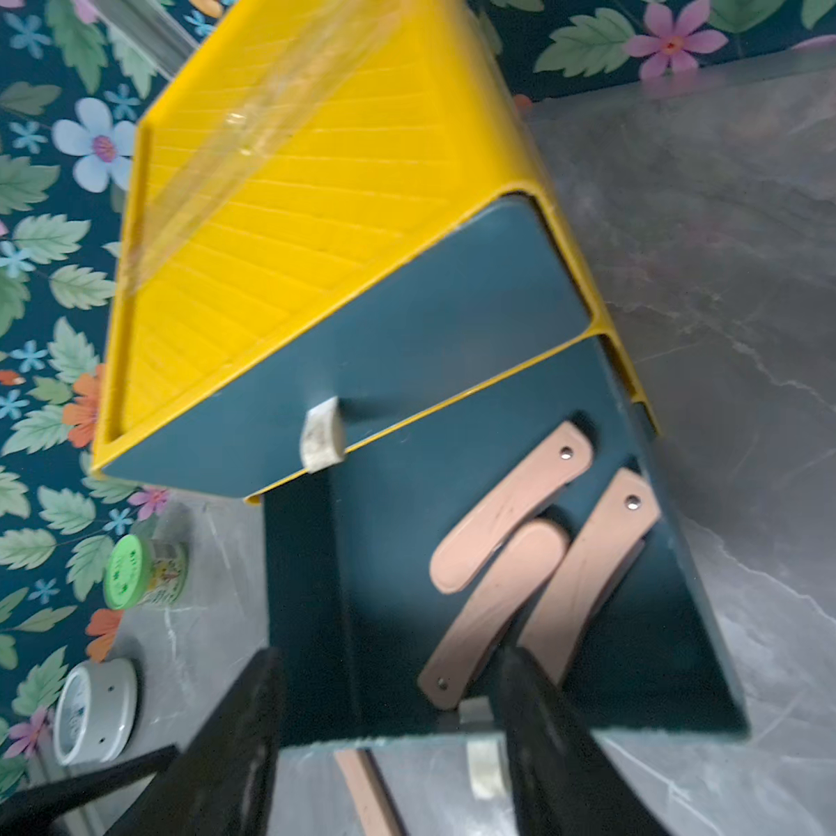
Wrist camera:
(1) how far forward must the claw go to be level with the bottom drawer at (x=358, y=524)
(in centimeters)
Solution: The bottom drawer at (x=358, y=524) is 15.4 cm ahead.
(2) how far left or right do the fingers have to go to be in line with the bottom drawer at (x=358, y=524)
(in centimeters)
Solution: Something like 1.1 cm to the left.
